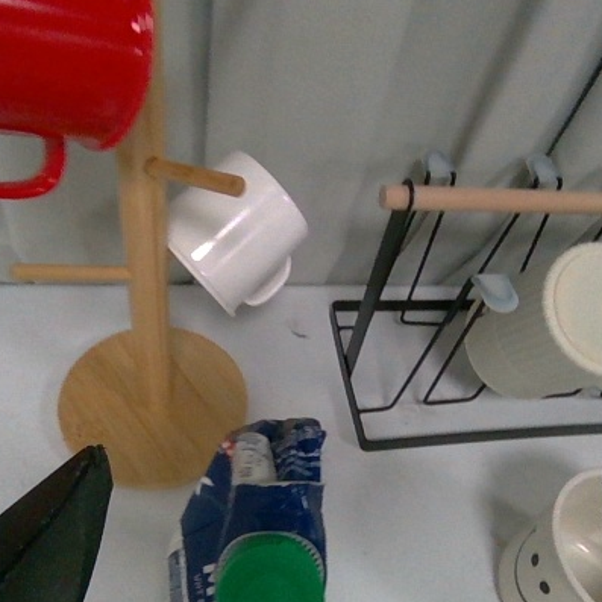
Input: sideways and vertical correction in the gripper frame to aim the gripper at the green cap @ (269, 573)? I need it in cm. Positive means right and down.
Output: -1.5, 6.9
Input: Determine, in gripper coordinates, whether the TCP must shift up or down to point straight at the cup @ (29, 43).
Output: up
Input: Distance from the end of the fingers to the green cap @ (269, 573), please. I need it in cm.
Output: 7.6
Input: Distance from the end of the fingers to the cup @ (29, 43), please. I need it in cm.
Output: 15.0
